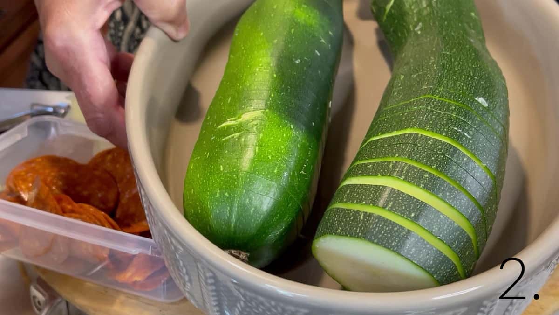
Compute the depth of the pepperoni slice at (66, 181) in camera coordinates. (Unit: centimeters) Approximately 42.7cm.
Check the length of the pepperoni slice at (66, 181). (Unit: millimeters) Approximately 62mm.
